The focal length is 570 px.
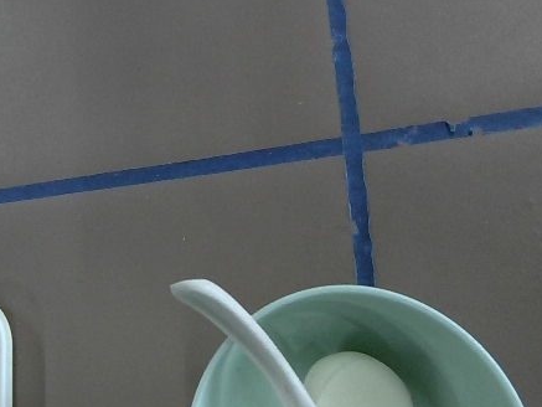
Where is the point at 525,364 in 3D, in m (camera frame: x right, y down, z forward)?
(0.115, 0.073, 0.265)

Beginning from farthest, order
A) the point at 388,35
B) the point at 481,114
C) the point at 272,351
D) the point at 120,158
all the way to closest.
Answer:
the point at 120,158
the point at 388,35
the point at 481,114
the point at 272,351

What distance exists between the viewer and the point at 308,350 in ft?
0.87

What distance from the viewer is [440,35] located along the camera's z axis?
30.1cm

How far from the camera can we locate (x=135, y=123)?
0.34 meters

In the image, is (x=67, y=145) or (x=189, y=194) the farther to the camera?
(x=67, y=145)

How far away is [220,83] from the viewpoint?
0.33m

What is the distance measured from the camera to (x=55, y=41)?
1.224ft

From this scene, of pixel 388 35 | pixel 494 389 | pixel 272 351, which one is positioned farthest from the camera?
pixel 388 35

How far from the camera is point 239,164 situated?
321mm

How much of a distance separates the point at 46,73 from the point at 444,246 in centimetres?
27.0

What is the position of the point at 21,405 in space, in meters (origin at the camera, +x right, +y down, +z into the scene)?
(-0.146, 0.118, 0.333)

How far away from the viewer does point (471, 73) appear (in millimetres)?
293

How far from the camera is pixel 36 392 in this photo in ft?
1.09

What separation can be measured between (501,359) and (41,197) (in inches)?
10.80

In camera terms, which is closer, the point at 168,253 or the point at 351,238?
the point at 351,238

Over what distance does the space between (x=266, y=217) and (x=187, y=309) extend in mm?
66

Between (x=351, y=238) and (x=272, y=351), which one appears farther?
(x=351, y=238)

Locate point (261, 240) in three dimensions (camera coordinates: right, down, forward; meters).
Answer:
(-0.005, 0.020, 0.309)

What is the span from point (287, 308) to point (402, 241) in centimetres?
7.9

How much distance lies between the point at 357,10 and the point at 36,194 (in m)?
0.22

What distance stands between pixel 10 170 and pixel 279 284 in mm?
195

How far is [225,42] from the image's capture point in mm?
336
